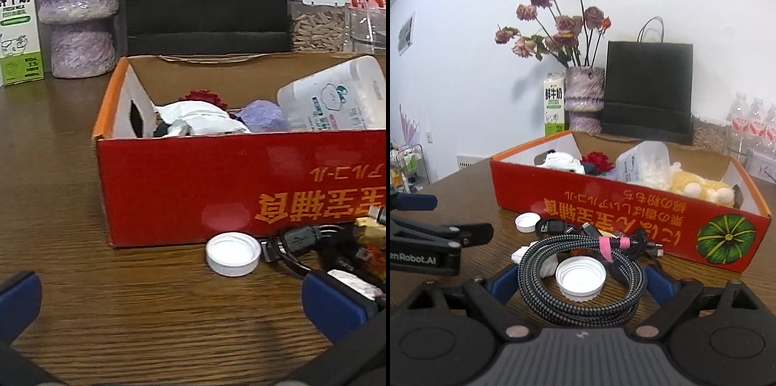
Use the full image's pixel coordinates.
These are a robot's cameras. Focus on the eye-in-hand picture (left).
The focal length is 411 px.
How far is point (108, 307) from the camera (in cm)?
20.7
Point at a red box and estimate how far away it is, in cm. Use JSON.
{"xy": [313, 184], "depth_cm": 22.9}
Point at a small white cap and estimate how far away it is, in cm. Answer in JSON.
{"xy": [232, 253], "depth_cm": 22.6}
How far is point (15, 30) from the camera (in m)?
0.623
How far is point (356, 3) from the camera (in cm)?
64.5
